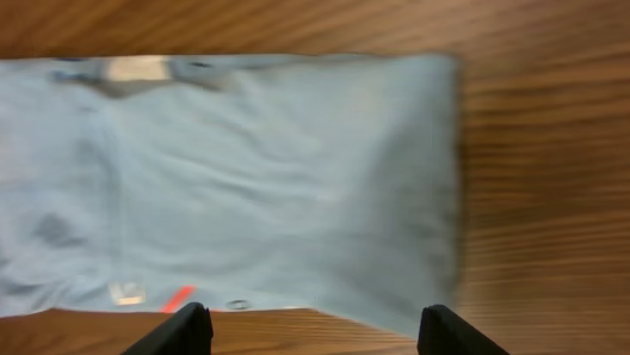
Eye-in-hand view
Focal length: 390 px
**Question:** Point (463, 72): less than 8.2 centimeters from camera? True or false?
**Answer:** False.

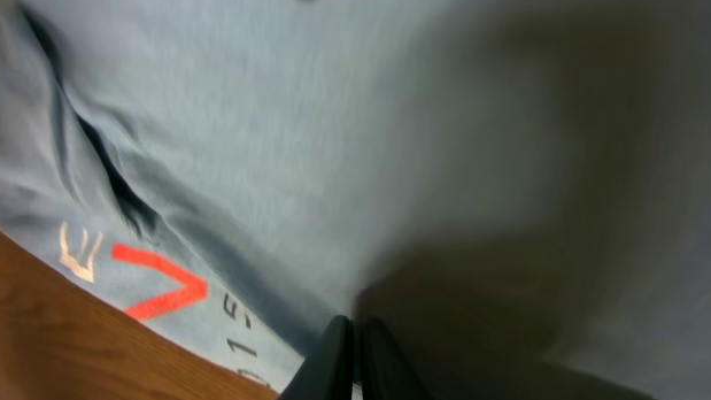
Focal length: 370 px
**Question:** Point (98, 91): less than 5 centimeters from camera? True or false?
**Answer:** False.

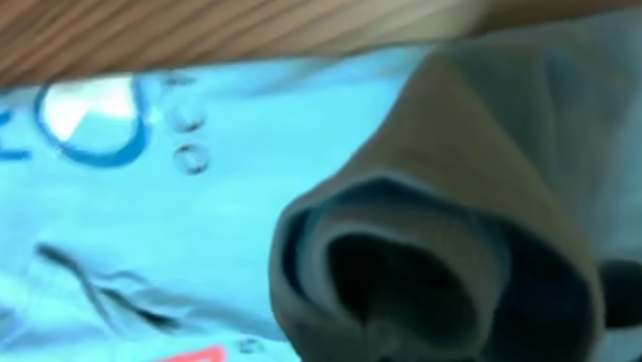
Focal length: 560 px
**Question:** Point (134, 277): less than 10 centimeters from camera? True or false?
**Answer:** False.

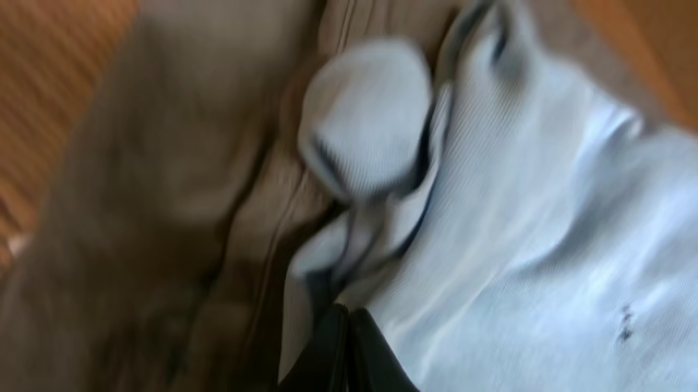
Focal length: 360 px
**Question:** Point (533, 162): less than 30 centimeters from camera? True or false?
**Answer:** True.

